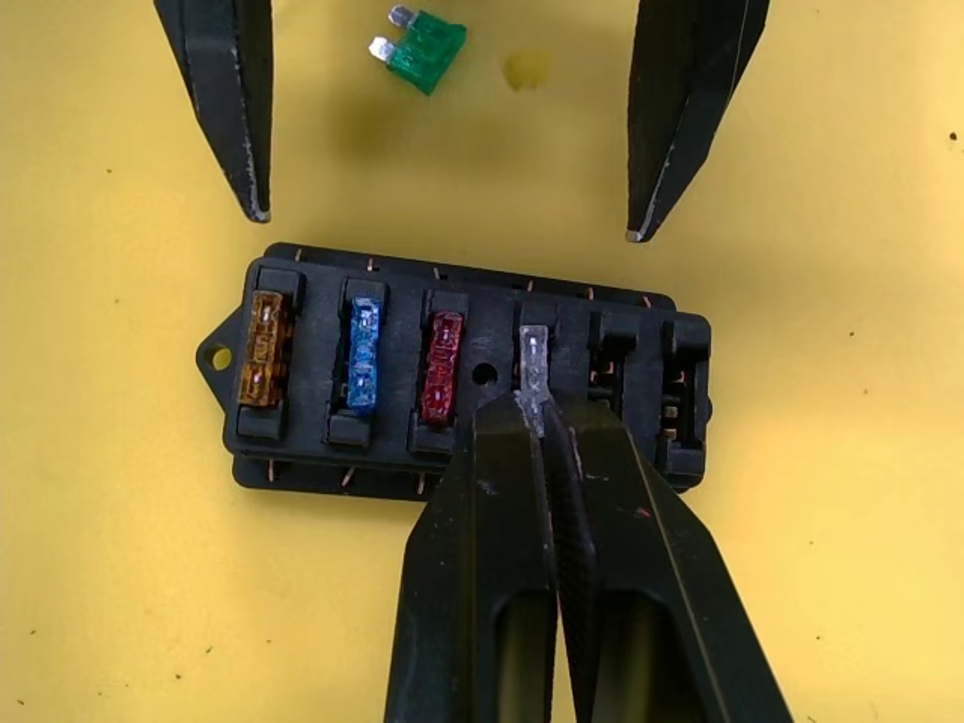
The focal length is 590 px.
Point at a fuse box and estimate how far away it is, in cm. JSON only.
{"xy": [454, 378], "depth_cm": 10.2}
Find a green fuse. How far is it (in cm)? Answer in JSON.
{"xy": [419, 50], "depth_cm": 13.8}
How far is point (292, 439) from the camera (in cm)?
10.0
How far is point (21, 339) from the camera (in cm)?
11.8
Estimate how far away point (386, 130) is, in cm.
13.7
